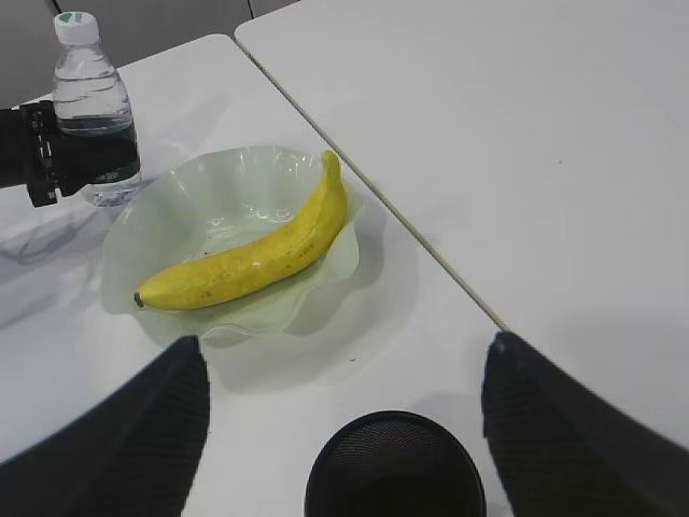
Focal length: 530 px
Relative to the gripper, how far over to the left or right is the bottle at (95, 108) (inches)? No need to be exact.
Looks like 8in left.

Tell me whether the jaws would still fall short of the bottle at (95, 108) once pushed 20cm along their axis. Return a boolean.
true

